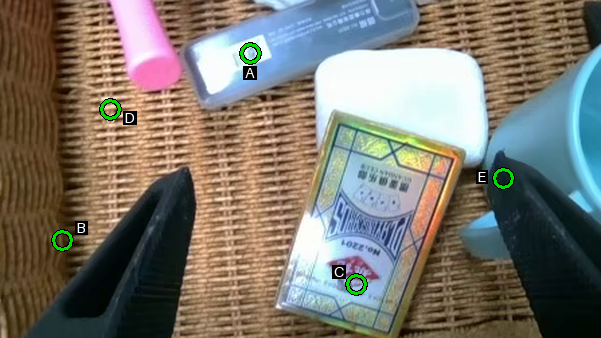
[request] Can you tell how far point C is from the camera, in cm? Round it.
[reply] The scene depth at point C is 21 cm.
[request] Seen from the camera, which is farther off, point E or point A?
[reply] Between point A and point E, the one that lies farther from the camera is point A.
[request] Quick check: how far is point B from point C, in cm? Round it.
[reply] distance from point B to point C is roughly 15 cm
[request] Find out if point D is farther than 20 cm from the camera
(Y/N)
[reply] Y.
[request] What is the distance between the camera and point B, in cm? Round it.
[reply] Point B is at a depth of 23 cm.
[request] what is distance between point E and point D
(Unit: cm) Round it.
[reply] The real-world distance between point E and point D is approximately 21 cm.
